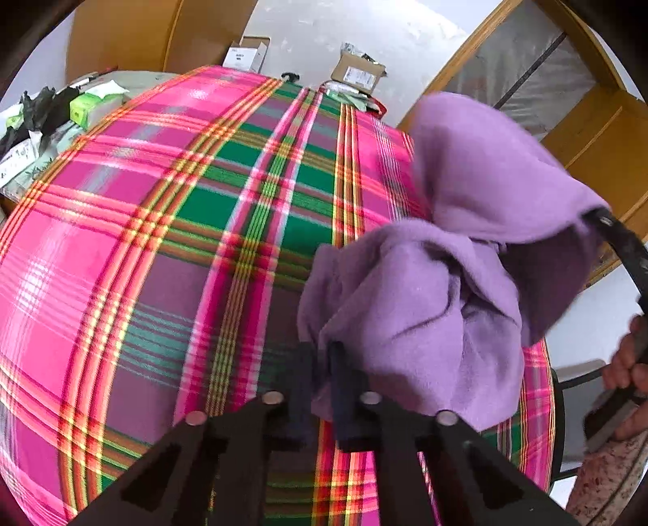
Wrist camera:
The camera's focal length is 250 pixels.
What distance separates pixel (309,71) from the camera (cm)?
Around 88.0 cm.
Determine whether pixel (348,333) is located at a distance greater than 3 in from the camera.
yes
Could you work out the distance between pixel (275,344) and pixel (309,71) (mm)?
Looks like 1309 mm.
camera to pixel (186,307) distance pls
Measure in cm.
Somewhere near 11.4 cm.
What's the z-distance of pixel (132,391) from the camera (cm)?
8.3 cm.
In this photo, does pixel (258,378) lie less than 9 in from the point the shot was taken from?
yes
